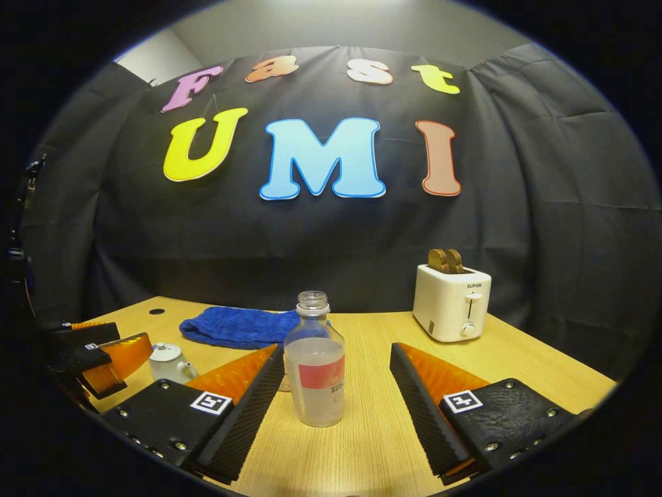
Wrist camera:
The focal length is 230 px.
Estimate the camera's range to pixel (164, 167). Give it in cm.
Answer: Maybe 58.9 cm.
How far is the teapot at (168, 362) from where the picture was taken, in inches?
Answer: About 7.8 in.
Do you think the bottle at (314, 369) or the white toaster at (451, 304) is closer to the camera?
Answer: Closer: the bottle
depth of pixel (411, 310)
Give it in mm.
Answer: About 590 mm from the camera.
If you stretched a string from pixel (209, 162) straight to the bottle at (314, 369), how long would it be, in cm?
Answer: approx 73.8 cm
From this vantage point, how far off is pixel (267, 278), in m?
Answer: I'd estimate 0.608 m.
